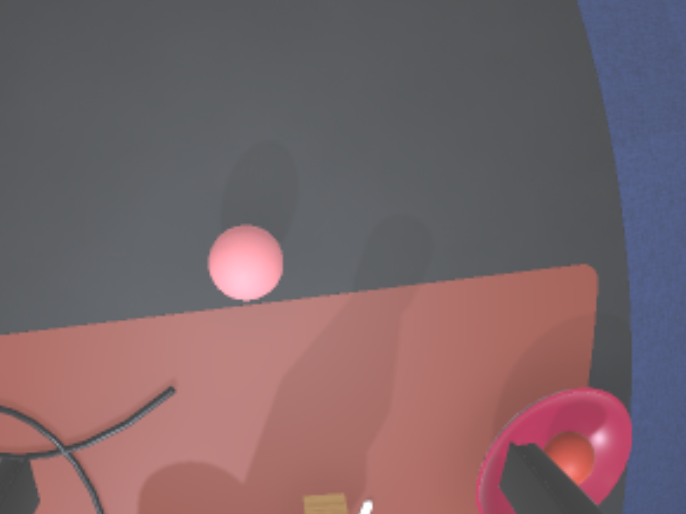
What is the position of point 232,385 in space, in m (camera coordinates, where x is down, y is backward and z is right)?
(0.085, -0.341, -0.072)

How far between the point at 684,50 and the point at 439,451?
1110 millimetres

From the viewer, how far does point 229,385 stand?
341 mm

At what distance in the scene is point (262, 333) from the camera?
33.6 cm

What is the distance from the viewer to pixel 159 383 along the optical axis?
1.096 feet

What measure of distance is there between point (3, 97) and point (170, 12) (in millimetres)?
118

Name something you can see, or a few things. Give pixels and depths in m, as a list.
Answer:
- bowl (545,425): 0.380 m
- ball (246,262): 0.281 m

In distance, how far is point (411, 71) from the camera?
1.024ft

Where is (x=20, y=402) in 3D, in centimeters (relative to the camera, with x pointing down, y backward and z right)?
(10.2, -32.3, -22.8)

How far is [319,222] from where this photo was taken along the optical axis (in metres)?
0.325

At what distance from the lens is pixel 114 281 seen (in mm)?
315

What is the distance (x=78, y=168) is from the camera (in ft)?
0.970

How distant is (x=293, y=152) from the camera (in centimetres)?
31.3
